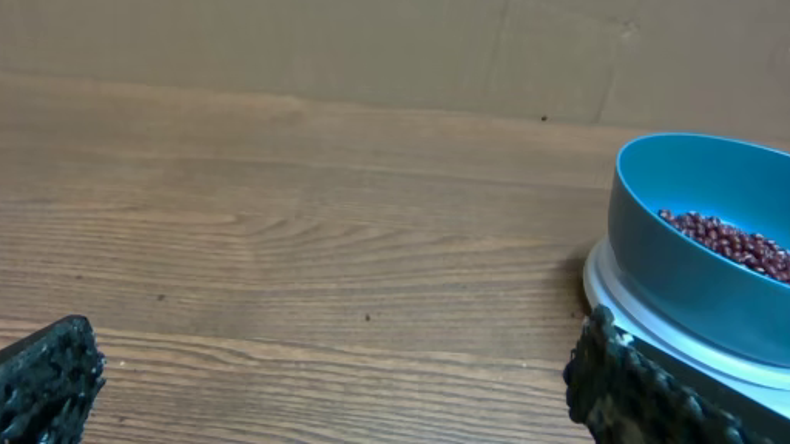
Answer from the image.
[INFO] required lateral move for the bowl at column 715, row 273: right
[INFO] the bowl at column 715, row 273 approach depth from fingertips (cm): 12.4
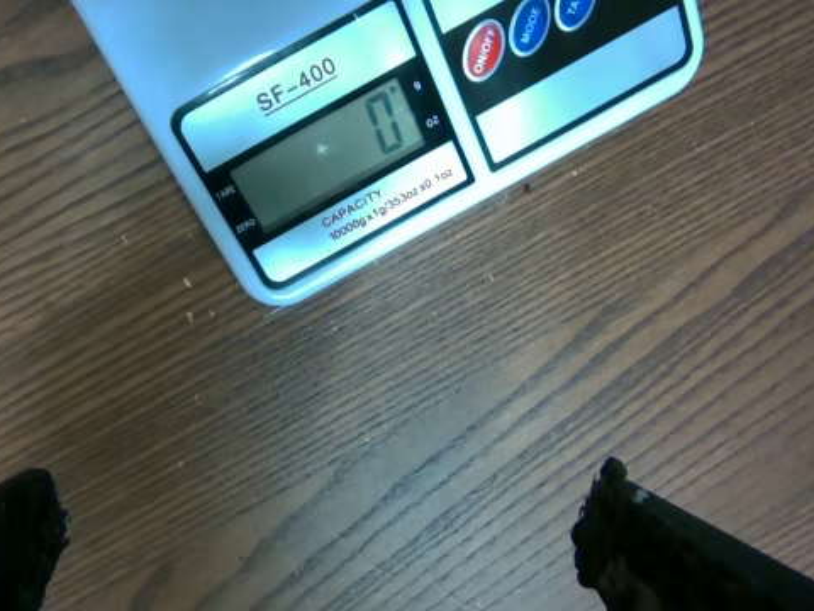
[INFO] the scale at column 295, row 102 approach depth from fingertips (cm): 8.3
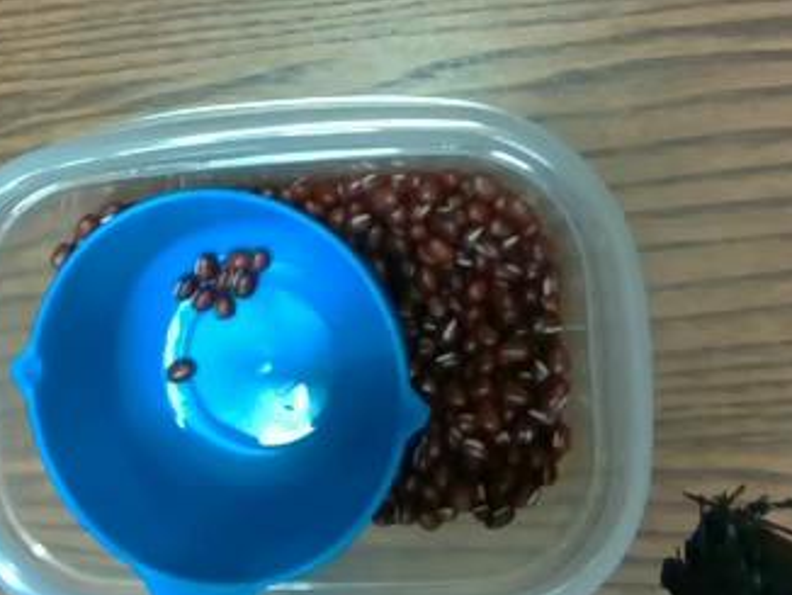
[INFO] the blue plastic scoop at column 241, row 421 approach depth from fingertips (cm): 11.0
